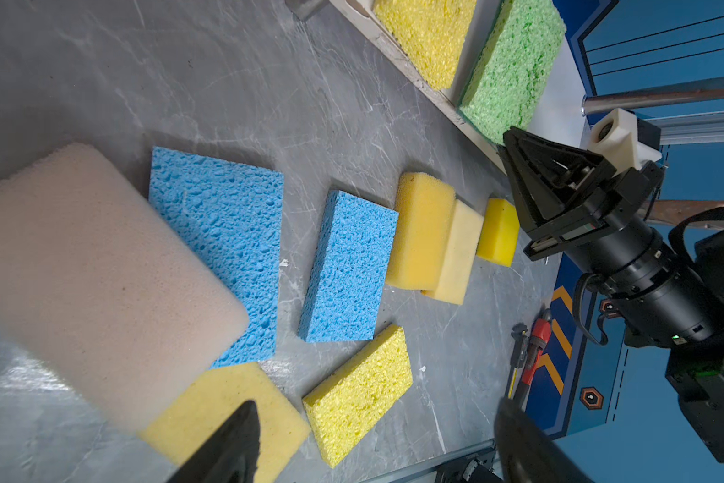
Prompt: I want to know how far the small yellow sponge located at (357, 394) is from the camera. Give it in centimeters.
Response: Approx. 29.9 centimeters.

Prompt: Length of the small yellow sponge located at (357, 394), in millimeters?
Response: Approx. 122 millimeters.

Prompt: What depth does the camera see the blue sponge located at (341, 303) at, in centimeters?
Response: Approx. 27.0 centimeters.

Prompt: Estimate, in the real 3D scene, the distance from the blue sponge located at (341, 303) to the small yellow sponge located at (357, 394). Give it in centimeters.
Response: Approx. 9.4 centimeters.

